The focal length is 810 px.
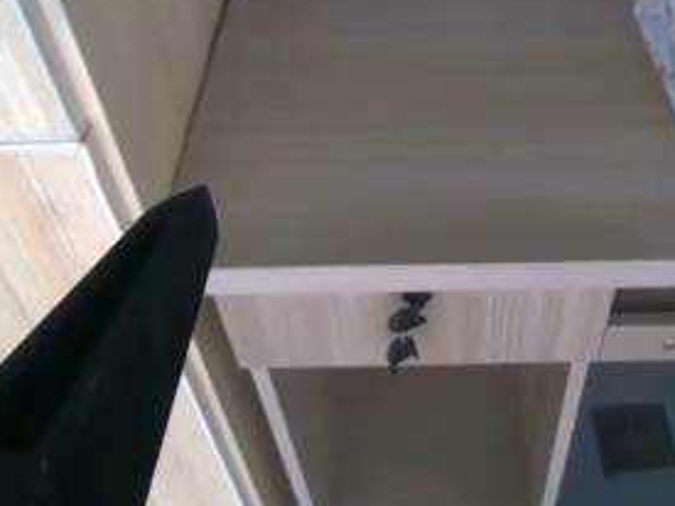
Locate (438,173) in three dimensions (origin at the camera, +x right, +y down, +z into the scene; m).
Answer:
(0.073, -0.055, 0.566)

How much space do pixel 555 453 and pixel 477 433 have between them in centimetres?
26.5

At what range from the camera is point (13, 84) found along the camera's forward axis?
0.43 metres

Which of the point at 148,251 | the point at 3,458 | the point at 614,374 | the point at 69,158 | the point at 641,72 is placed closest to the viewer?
the point at 3,458

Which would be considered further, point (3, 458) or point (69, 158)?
point (69, 158)

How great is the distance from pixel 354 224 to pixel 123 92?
0.537ft

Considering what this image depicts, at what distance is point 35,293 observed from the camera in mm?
558

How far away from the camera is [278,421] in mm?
724

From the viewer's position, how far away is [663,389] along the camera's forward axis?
1.12 meters

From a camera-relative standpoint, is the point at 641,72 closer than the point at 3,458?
No

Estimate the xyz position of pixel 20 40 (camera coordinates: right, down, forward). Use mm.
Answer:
(-150, -102, 410)

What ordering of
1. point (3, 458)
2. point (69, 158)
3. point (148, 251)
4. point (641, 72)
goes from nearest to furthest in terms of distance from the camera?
point (3, 458) → point (148, 251) → point (69, 158) → point (641, 72)

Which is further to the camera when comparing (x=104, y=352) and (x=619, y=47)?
(x=619, y=47)

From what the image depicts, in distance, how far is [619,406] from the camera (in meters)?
1.11

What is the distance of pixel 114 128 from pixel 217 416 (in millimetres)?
290

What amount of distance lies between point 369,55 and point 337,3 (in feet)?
0.25

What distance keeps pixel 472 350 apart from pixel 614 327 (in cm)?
10.7

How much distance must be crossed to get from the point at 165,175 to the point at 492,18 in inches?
12.01

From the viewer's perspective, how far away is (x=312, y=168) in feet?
1.90

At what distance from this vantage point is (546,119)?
59.0 centimetres

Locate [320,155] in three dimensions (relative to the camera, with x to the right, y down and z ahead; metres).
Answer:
(-0.010, -0.068, 0.586)

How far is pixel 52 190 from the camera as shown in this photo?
485mm

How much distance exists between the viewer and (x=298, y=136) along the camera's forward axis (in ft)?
1.97
